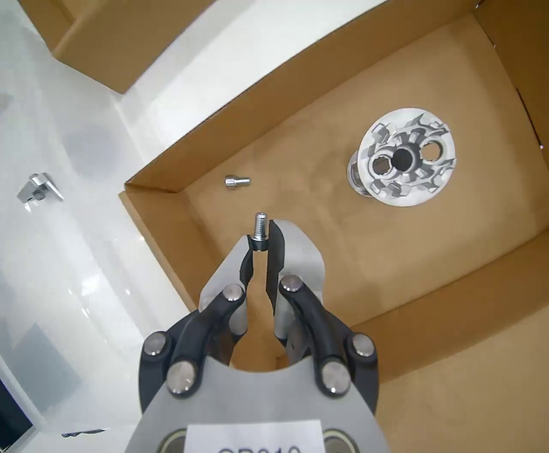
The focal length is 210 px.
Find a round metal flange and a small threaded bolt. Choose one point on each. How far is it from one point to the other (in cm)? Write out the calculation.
Round metal flange: pixel (391, 167), depth ≈ 12.5 cm
Small threaded bolt: pixel (260, 228), depth ≈ 12.4 cm
Gap across the image ≈ 9.1 cm
Depth gap = 12.5 - 12.4 = 0.1 cm
Distance = sqrt(gap across the image^2 + depth gap^2) = sqrt(9.1^2 + 0.1^2) = 9.1 cm
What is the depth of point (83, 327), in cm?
25.1
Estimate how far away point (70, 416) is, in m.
0.288
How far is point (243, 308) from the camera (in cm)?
8.4
